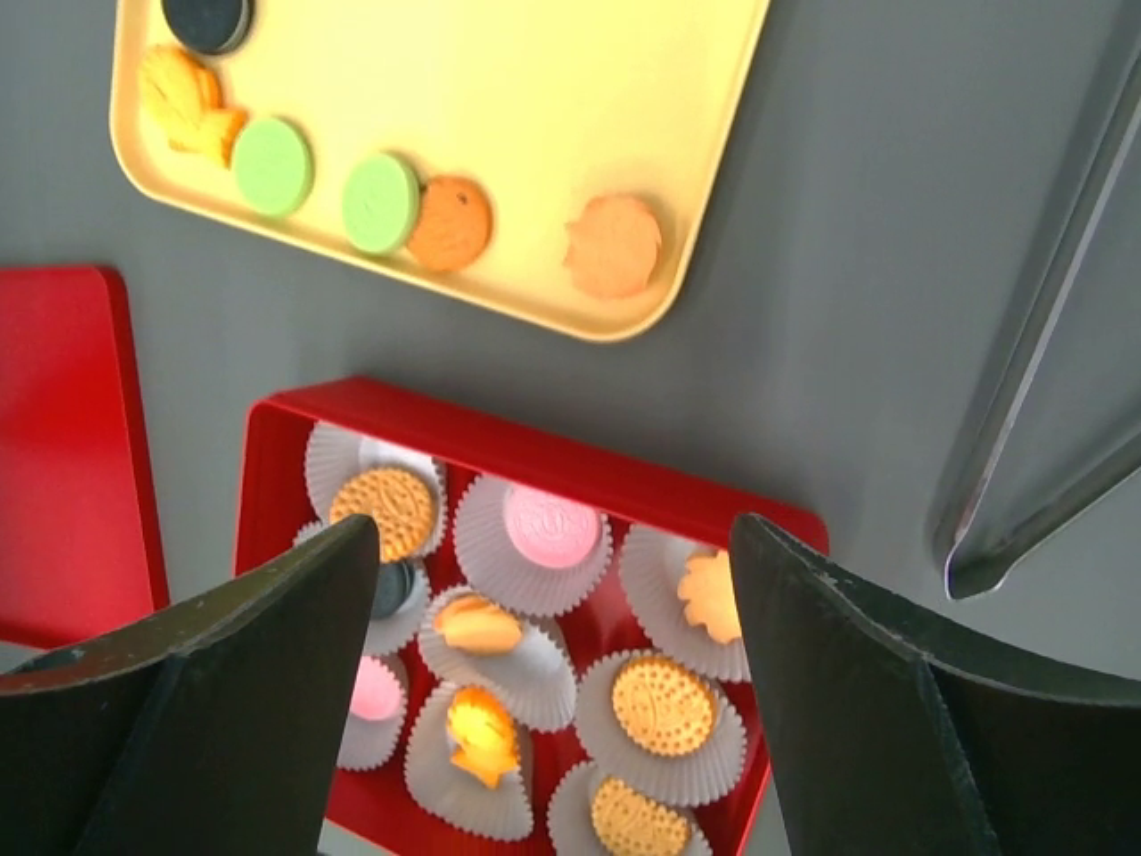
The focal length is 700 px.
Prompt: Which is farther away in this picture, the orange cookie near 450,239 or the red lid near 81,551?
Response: I'd go with the red lid.

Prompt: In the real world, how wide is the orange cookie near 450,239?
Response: It measures about 3.4cm.

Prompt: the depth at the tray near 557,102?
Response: About 29.1cm from the camera.

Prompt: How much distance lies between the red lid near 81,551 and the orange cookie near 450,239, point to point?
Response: Somewhere around 33.5cm.

